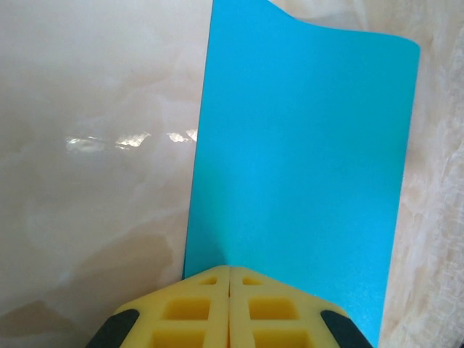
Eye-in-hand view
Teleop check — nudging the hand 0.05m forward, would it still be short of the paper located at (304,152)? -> no
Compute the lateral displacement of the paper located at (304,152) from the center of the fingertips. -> 0.028m to the right
